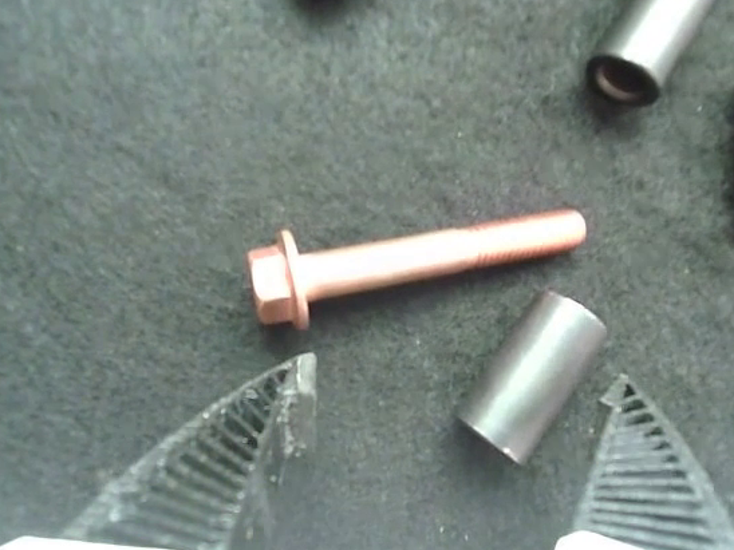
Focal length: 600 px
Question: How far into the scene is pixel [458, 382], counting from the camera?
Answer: 15.3 centimetres.

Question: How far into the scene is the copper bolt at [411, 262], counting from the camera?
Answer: 14.7 centimetres.

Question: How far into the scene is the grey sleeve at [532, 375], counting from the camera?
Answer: 13.6 centimetres.

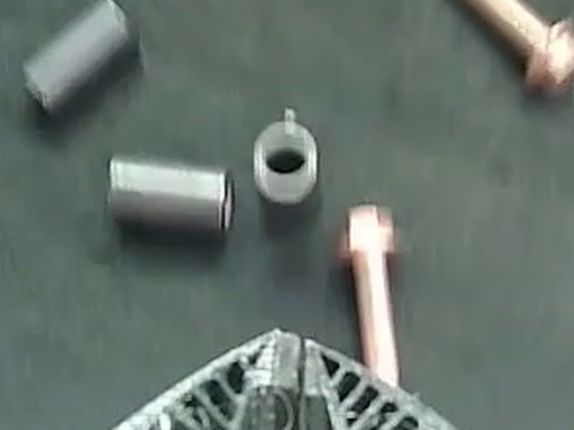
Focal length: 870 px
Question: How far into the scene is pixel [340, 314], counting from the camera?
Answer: 25.2 centimetres.

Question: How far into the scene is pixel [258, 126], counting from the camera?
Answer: 27.3 centimetres.

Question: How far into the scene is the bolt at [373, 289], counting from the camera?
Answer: 24.6 centimetres.

